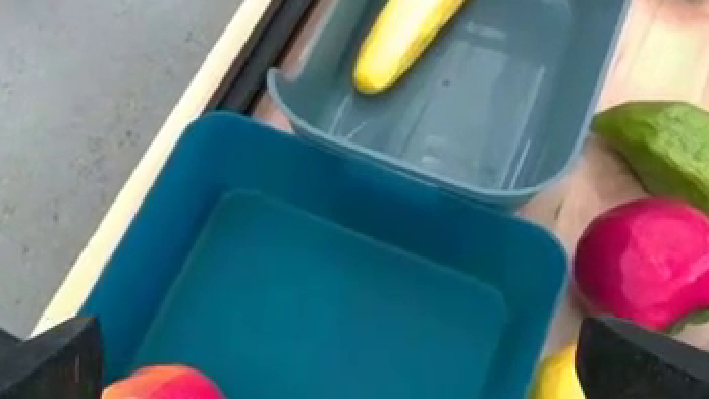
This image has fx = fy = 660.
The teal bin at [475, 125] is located 299 millimeters from the end effector's fingertips.
